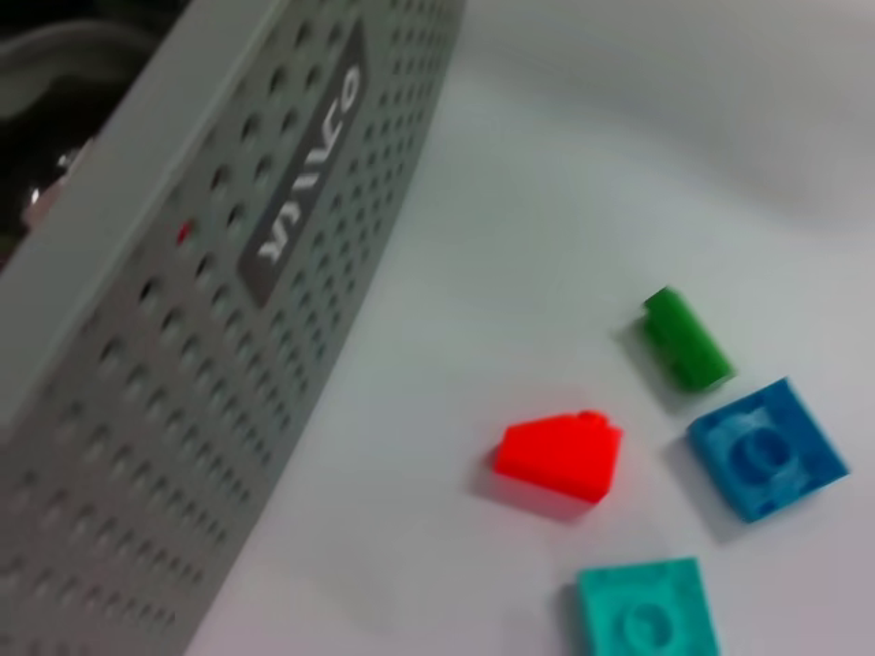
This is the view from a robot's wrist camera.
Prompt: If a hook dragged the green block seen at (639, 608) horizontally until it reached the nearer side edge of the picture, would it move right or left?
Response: right

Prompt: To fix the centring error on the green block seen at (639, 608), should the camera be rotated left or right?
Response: right

